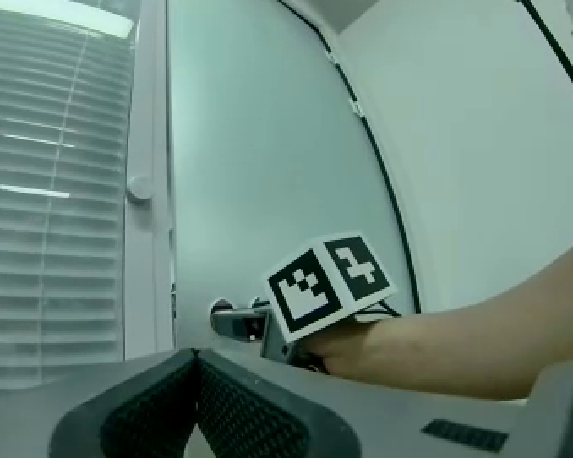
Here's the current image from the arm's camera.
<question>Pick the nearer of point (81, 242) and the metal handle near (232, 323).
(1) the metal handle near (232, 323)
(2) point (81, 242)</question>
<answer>2</answer>
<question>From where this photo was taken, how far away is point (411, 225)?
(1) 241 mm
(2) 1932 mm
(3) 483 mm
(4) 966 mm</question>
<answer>4</answer>
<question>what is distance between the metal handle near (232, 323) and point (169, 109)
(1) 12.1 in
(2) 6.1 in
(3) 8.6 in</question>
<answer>1</answer>
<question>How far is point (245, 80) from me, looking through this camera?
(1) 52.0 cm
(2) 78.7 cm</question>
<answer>1</answer>
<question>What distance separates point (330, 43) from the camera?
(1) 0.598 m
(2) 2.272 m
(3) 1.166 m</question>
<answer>3</answer>
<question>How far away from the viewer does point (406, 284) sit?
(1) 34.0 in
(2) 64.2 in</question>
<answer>1</answer>
